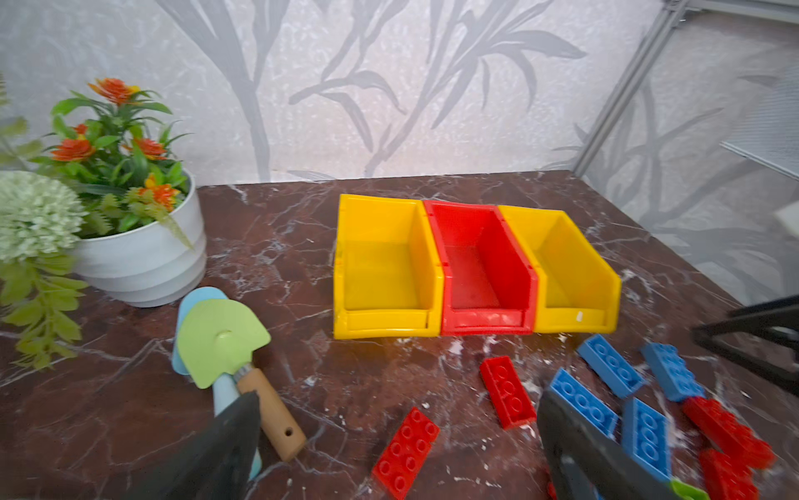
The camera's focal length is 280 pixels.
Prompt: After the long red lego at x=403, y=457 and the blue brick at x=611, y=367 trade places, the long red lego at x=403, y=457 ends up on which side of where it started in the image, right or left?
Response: right

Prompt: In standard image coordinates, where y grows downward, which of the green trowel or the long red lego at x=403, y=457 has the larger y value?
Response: the long red lego

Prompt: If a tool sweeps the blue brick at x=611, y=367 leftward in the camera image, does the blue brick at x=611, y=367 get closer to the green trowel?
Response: yes

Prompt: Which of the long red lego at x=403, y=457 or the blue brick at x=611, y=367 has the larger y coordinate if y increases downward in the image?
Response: the long red lego

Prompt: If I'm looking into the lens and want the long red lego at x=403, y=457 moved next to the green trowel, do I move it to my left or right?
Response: right

